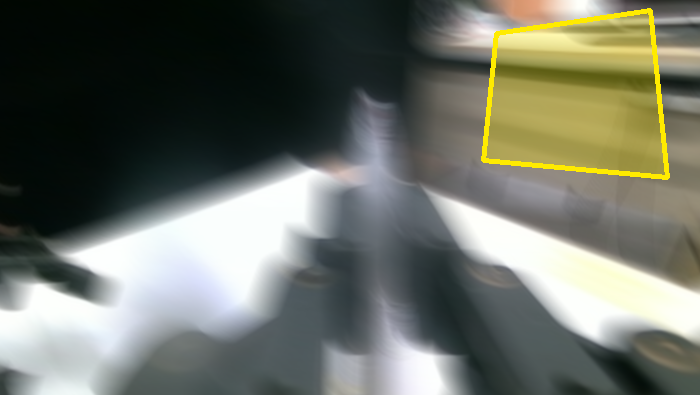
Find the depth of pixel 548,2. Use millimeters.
The camera is 3080 millimeters from pixel 548,2.
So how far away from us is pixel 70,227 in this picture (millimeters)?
It's roughly 887 millimeters from the lens.
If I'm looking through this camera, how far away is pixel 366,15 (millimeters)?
Maybe 1165 millimeters.
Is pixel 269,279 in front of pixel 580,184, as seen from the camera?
yes
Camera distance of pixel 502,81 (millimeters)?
It's about 1396 millimeters away.
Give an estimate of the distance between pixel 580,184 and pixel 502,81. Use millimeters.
It comes to 448 millimeters.
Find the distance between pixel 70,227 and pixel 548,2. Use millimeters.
My estimate is 3520 millimeters.
